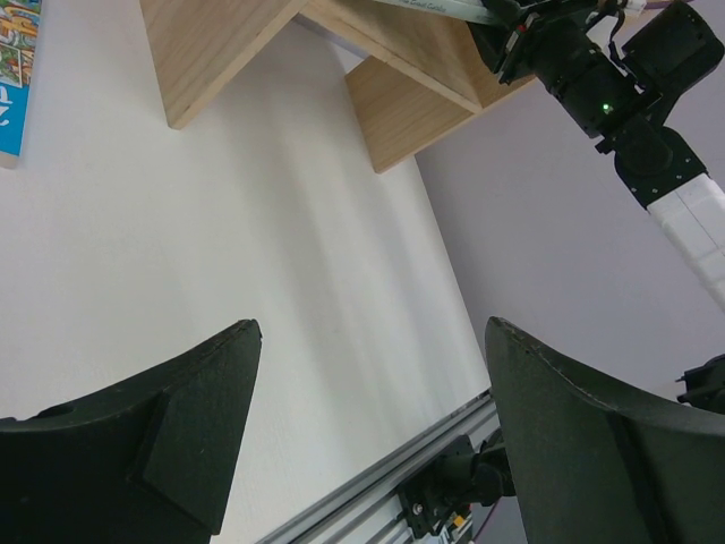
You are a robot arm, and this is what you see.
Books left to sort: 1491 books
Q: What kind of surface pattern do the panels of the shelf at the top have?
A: They have a light brown wood grain pattern.
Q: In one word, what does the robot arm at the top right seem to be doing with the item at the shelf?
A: Shelving
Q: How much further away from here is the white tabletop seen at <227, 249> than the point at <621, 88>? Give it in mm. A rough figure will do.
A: About 97 millimetres.
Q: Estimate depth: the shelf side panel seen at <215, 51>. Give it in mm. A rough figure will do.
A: The camera is 430 millimetres from the shelf side panel seen at <215, 51>.
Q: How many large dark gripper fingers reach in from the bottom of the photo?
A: Two
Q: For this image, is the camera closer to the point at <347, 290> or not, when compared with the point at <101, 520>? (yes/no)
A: no
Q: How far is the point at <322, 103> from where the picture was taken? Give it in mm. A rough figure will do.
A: Approximately 734 millimetres.
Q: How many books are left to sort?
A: 1491 books
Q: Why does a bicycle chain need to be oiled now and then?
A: Oil reduces friction and wear and helps keep the chain from rusting.
